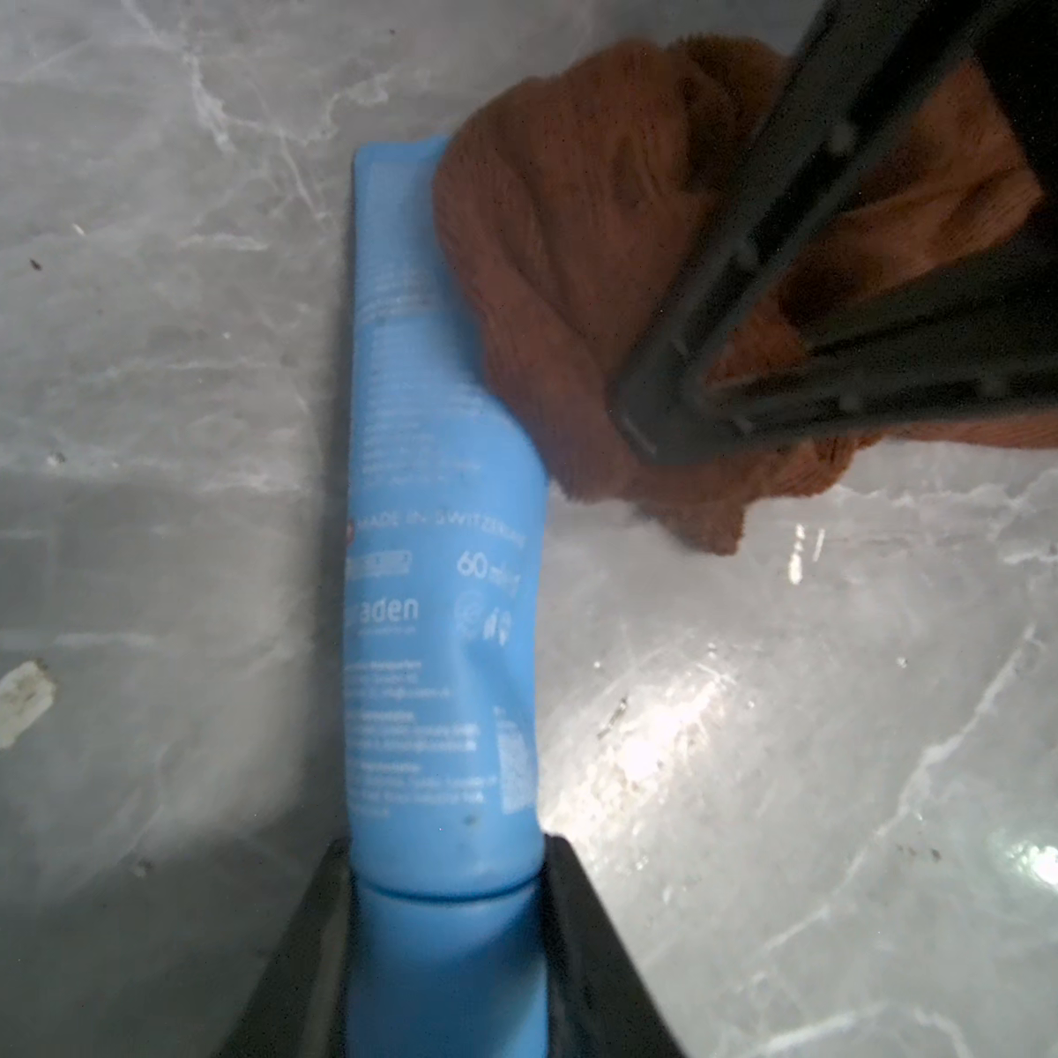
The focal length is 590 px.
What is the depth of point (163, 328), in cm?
10.9
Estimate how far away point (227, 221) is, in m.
0.115
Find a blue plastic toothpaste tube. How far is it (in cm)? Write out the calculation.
Position in the image: (443, 465)
Endpoints: (346, 598), (535, 598)
Span in pixels = 535 - 346 = 189 px
Physical span: about 3.0 cm
Distance = focal length * physical span / span in pixels = 590 * 3.0 / 189 = 9.4 cm
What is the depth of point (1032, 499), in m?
0.141
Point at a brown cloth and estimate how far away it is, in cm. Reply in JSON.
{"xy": [584, 170], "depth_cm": 8.9}
